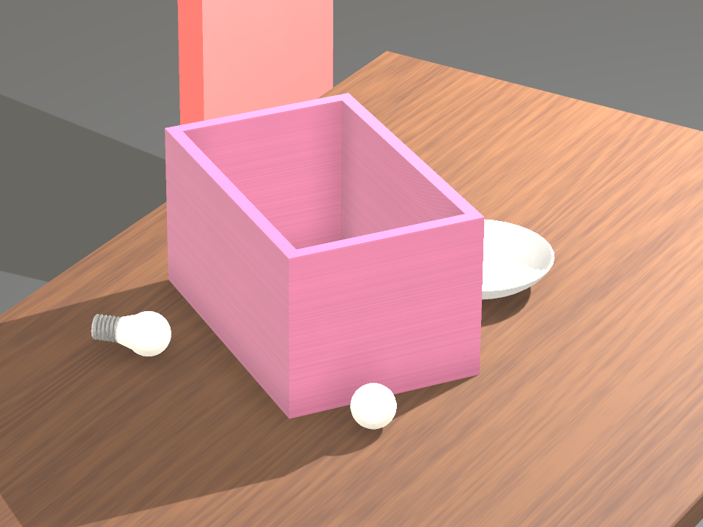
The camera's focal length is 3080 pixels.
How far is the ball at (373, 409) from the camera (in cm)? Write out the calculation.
Real span: about 4.2 cm
Edges: (373, 383), (373, 428)
Span in pixels = 428 - 383 = 45 px
Depth = focal length * real span / span in pixels = 3080 * 4.2 / 45 = 287.5 cm
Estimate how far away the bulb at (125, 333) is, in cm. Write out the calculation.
Real span: about 7.9 cm
Edges: (91, 333), (170, 333)
Span in pixels = 170 - 91 = 79 px
Depth = focal length * real span / span in pixels = 3080 * 7.9 / 79 = 308.0 cm
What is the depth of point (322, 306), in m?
2.844
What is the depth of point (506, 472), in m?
2.805
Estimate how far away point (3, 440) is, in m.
2.846
